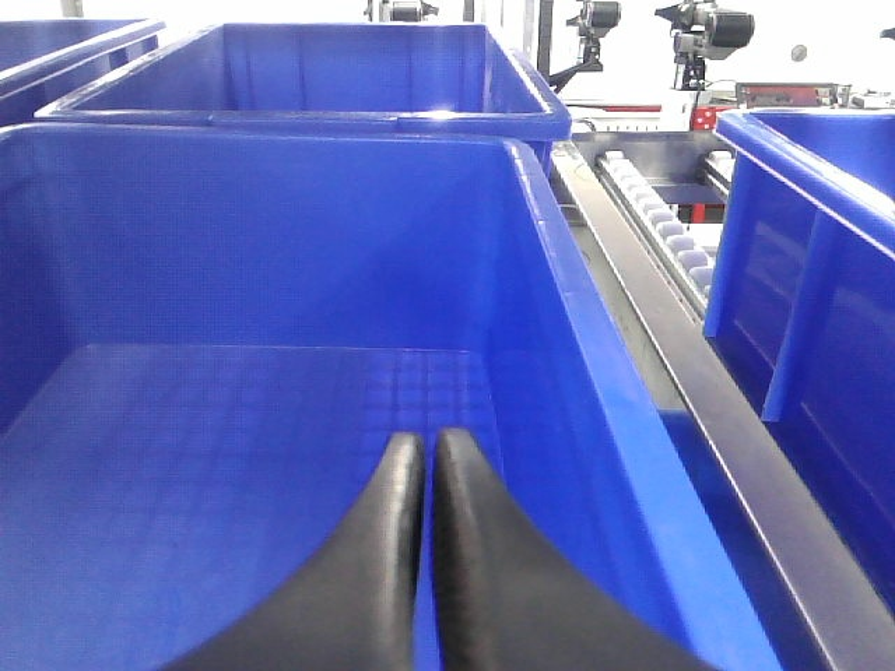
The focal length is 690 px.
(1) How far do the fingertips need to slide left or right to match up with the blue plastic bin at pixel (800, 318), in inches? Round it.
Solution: About 8 inches to the right.
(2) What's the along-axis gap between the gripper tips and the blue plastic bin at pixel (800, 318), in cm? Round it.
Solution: About 26 centimetres, forward only.
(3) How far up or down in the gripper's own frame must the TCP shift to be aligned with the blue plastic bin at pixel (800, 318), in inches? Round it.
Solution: Shift 3 inches down.
